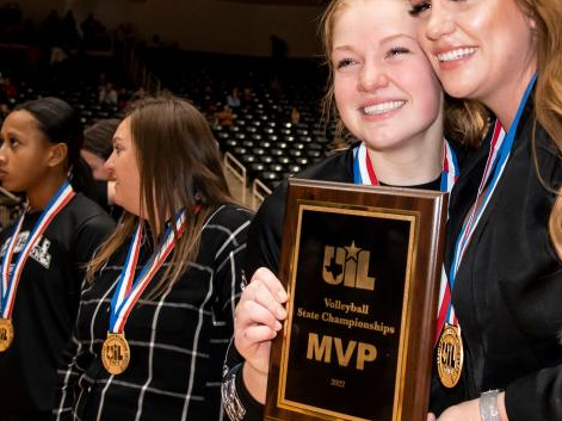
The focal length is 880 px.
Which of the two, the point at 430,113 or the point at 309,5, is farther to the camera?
the point at 309,5

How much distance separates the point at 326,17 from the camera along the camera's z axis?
1586 millimetres

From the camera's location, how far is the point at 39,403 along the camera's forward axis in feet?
7.61

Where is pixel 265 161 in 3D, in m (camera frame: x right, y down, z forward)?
(-0.28, -0.88, 16.00)

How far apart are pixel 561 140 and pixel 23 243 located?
1757 mm

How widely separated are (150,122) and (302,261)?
82 cm

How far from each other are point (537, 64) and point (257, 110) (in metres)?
18.0

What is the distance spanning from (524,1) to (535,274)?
0.38 metres

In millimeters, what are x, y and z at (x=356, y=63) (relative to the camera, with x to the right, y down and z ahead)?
(121, -238, 1449)

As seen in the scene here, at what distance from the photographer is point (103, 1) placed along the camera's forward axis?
22769 millimetres

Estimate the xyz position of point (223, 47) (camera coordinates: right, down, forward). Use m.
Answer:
(-1.51, -4.28, 23.27)

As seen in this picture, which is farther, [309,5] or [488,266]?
[309,5]

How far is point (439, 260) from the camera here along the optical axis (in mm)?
1133

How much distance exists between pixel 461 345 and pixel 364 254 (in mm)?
201

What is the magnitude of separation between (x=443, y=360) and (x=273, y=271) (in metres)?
0.33

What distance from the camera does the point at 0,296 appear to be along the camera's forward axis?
245cm

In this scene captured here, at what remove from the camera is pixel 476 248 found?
1.17m

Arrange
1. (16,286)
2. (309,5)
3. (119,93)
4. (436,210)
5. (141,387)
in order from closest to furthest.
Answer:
(436,210)
(141,387)
(16,286)
(119,93)
(309,5)

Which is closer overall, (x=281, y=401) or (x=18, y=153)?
(x=281, y=401)

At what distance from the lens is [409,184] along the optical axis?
147cm

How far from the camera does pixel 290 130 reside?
17.9 metres

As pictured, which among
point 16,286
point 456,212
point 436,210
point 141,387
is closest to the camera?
point 436,210

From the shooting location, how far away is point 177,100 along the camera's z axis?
2045mm
